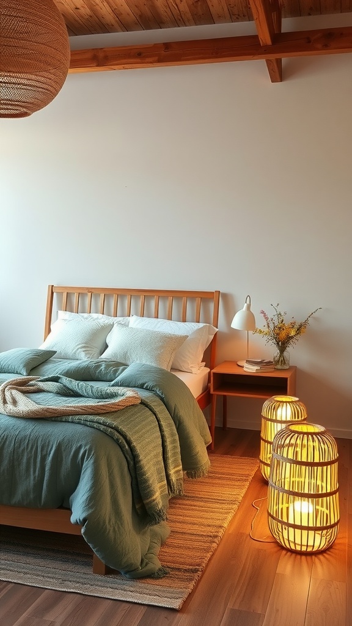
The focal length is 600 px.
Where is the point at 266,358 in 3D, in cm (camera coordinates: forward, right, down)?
(438, 66, 33)

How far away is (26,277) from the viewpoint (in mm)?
4930

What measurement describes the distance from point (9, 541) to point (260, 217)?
2782 millimetres

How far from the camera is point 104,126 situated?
4676 mm

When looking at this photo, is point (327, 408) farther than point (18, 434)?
Yes

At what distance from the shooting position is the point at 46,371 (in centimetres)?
352

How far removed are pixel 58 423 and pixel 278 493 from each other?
975mm

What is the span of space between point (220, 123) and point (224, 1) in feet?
2.63

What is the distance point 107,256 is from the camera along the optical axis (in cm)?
472

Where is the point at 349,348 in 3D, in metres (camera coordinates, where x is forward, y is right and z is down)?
(4.20, 1.22, 0.25)

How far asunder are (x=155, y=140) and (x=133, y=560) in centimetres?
321

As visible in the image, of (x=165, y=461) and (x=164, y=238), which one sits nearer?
(x=165, y=461)

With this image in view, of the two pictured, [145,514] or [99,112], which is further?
[99,112]

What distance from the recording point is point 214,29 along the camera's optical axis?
4.38m

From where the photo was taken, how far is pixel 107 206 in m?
4.70

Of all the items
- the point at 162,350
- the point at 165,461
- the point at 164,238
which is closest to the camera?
the point at 165,461

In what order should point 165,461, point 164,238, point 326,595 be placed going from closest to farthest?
point 326,595 < point 165,461 < point 164,238

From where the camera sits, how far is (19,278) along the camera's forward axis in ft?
16.2

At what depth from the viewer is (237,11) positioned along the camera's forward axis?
4.16 m

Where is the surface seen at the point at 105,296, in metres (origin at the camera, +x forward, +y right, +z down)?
(4.71, -0.56, -0.13)

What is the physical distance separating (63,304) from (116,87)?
5.71 feet

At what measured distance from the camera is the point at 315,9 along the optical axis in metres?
4.09

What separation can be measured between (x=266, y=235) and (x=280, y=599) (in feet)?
8.89
